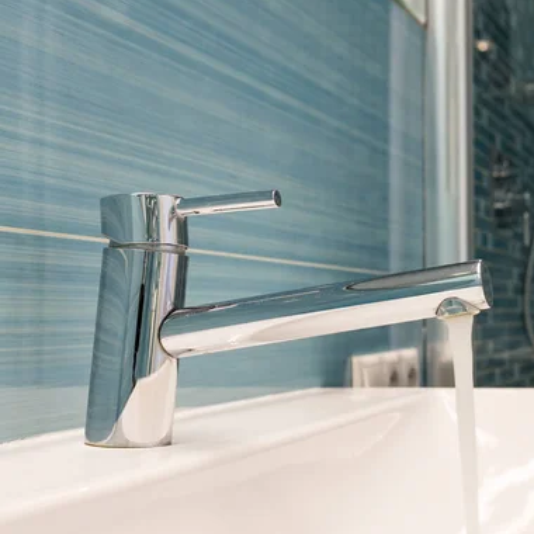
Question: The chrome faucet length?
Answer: It comes to about 17 centimeters.

